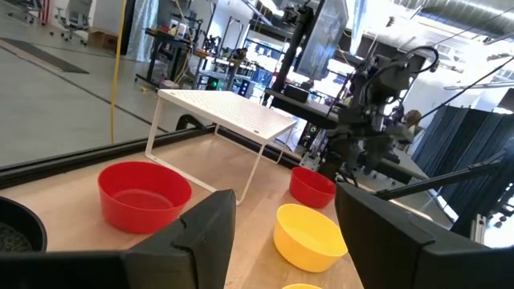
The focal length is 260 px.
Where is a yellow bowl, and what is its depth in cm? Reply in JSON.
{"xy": [306, 247], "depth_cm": 34.8}
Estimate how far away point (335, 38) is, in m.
1.42
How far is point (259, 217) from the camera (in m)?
0.46
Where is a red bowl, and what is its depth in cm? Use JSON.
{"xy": [145, 192], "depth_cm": 39.4}
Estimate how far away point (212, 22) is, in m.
4.13
